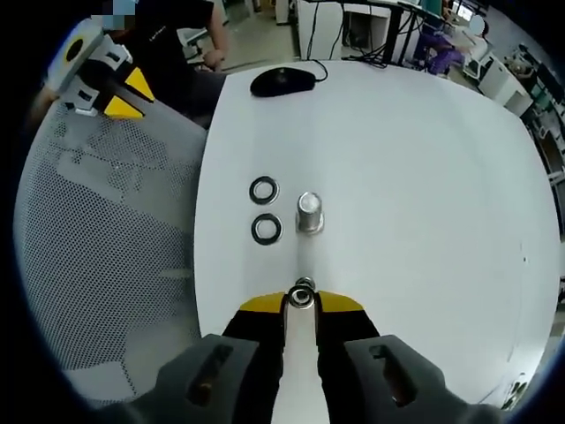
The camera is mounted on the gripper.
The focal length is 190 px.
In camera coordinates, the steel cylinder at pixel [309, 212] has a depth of one hundred thirty-six millimetres.
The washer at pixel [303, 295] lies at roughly one hundred twenty-five millimetres from the camera.
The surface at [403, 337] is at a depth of one hundred fifty-one millimetres.
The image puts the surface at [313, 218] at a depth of one hundred fifty-one millimetres.
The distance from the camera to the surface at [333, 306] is eighty-nine millimetres.
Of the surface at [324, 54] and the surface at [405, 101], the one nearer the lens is the surface at [405, 101].
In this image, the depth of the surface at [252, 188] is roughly two hundred twenty millimetres.
